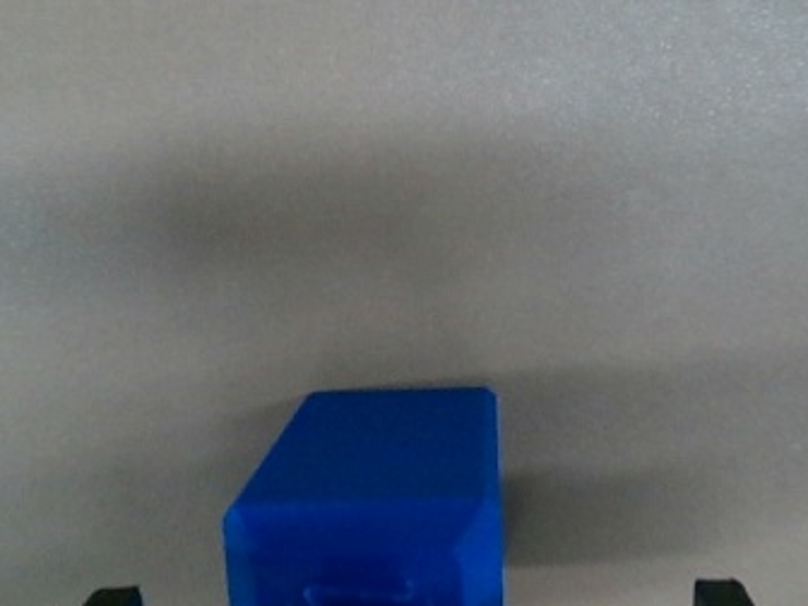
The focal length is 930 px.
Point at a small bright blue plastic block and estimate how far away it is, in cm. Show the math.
Location: (366, 523)
Edge pixels: (230, 581), (502, 573)
Span in pixels = sqrt((502 - 230)^2 + (581 - 573)^2) = 272 px
True span: about 4.5 cm
Depth = focal length * true span / span in pixels = 930 * 4.5 / 272 = 15.4 cm
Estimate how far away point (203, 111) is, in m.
0.213
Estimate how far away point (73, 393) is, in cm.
22.1
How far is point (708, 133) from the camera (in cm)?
21.2
